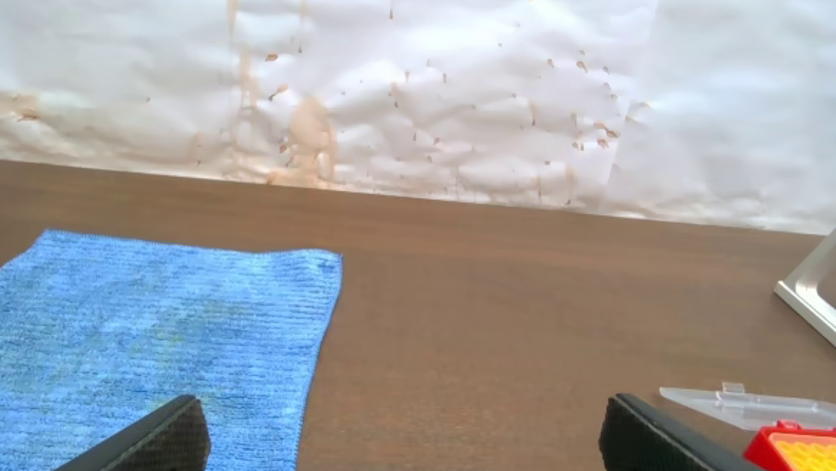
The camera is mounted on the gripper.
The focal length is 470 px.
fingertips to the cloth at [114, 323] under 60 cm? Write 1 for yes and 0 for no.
1
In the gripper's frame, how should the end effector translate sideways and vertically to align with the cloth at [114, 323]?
left 23.2 cm / down 13.6 cm
